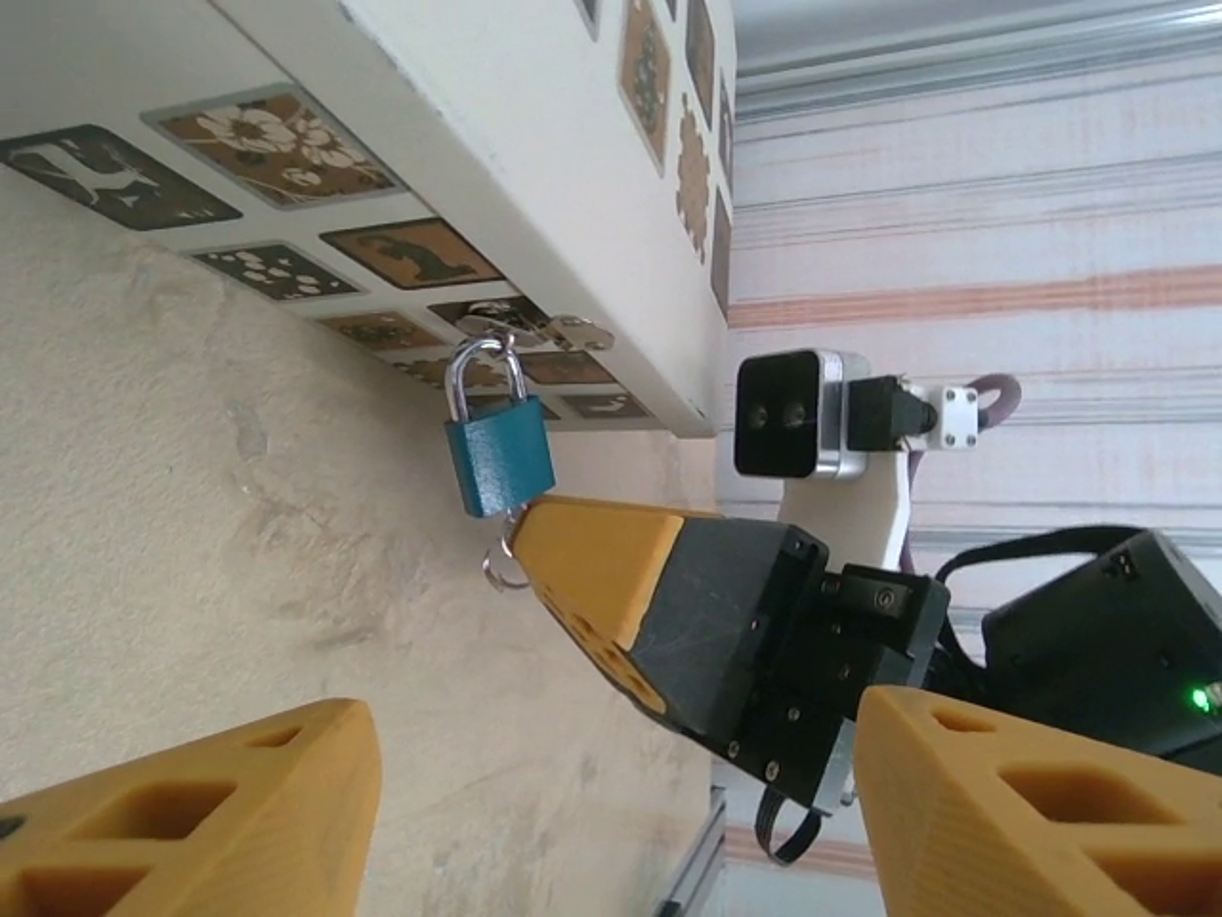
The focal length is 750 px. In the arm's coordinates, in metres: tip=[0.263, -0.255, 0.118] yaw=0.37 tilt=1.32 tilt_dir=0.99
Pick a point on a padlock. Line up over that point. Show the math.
Padlock: at (503, 457)
Where the gripper would land: (25, 678)
Offset right in the picture ≈ 0.069 m
Offset up in the picture ≈ 0.046 m
Picture right, in the arm's axes = (cos(yaw), sin(yaw)) = (cos(0.37), sin(0.37)) = (0.932, 0.362)
Picture up, in the arm's axes = (-sin(yaw), cos(yaw)) = (-0.362, 0.932)
Move = offset right * picture right + offset up * picture up = 0.069 * (0.932, 0.362) + 0.046 * (-0.362, 0.932) = (0.048, 0.068) m
Target = tip + move = (0.263, -0.255) + (0.048, 0.068) = (0.311, -0.187) m
Length of the move = sqrt(0.048^2 + 0.068^2) = 0.083 m
Already lined up (within 0.02 m)? 0.083 >= 0.02, so no
